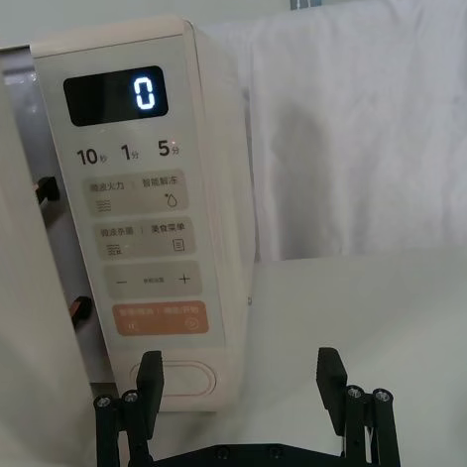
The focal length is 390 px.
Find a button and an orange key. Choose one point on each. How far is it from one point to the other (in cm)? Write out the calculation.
Button: pixel (177, 376), depth ≈ 25.2 cm
Orange key: pixel (158, 318), depth ≈ 23.8 cm
Offset across the image ≈ 4.2 cm
Depth offset = 25.2 - 23.8 = 1.4 cm
Distance = √(offset across the image² + depth offset²) = √(4.2² + 1.4²) = 4.4 cm
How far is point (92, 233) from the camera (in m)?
0.223
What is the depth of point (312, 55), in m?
0.489
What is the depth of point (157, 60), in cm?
18.7
